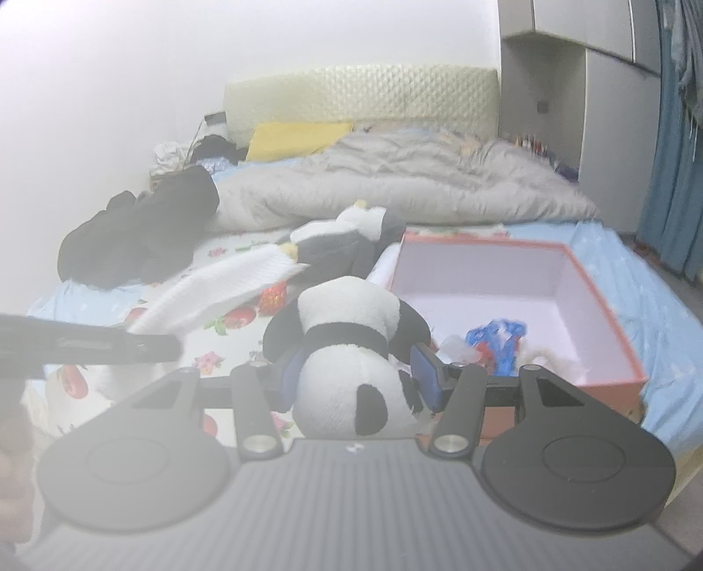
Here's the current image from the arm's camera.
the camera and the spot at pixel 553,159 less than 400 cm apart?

yes

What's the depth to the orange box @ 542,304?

54.5 cm

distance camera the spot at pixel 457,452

5.3 cm

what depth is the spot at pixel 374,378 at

11.0 cm

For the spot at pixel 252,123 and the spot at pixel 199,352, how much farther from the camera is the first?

145.6 cm

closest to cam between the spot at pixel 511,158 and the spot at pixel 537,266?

the spot at pixel 537,266

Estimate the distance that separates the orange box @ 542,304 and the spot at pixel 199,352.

62.9 cm

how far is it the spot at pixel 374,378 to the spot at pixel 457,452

5.8 cm

